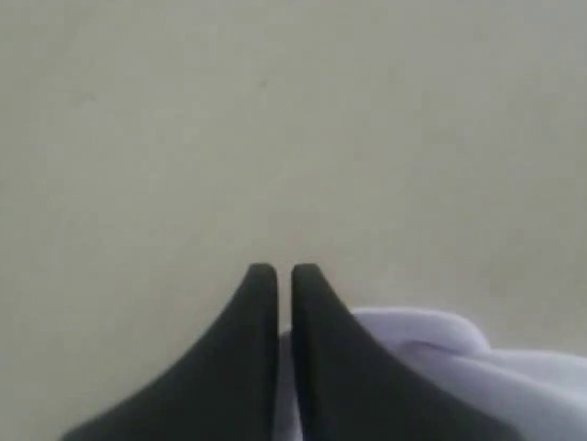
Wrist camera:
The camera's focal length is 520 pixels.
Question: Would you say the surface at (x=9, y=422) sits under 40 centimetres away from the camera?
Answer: yes

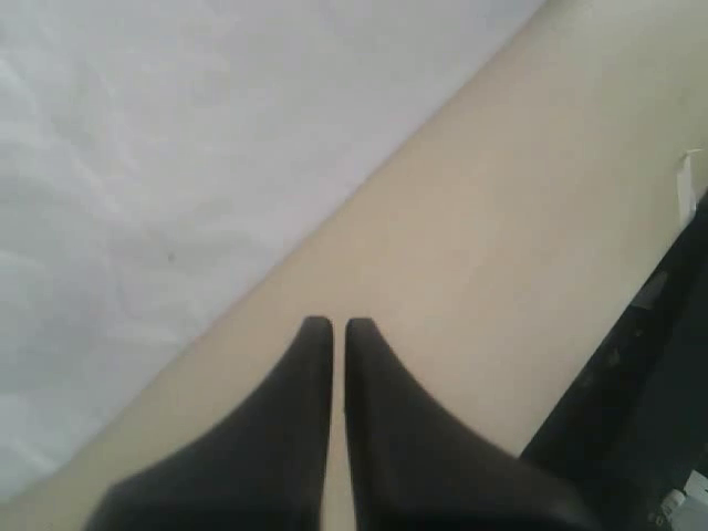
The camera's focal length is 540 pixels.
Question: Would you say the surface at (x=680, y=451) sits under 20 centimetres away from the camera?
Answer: no

